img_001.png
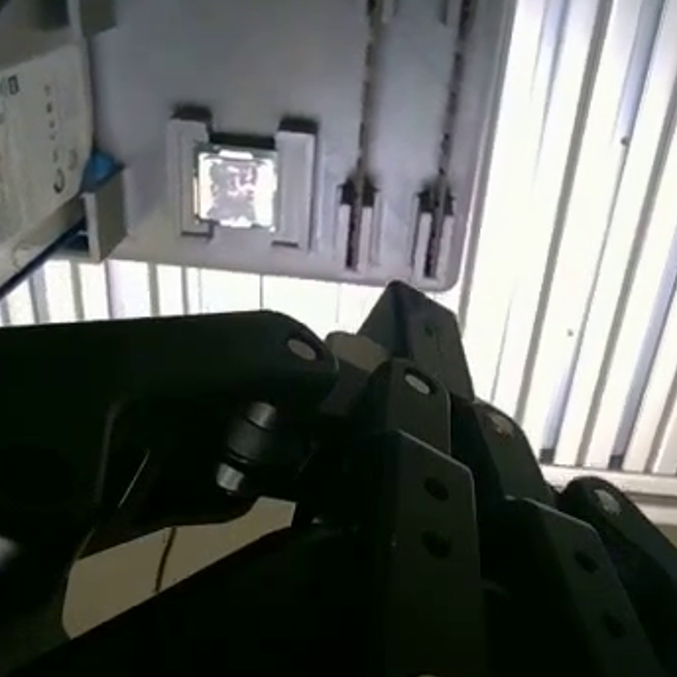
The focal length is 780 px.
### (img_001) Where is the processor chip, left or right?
left

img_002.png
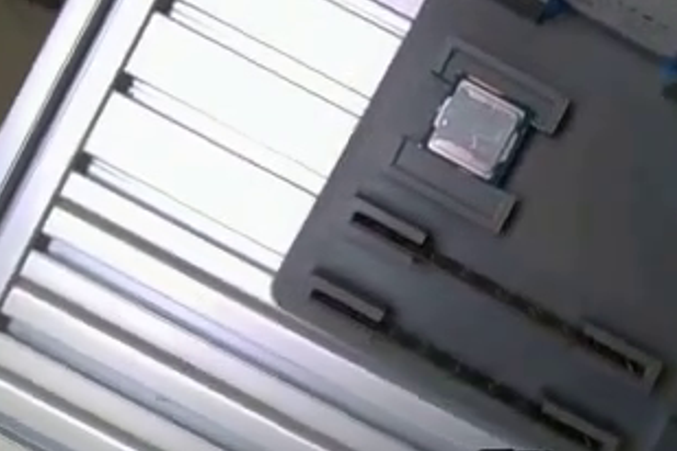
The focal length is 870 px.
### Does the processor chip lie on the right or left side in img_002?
right

